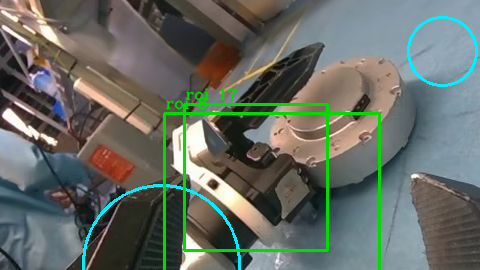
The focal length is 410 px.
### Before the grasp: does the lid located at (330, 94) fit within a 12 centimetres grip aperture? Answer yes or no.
yes

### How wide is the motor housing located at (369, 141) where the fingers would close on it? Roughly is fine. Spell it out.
eight centimetres

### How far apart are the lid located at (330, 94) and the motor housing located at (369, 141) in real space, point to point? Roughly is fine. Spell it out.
five centimetres

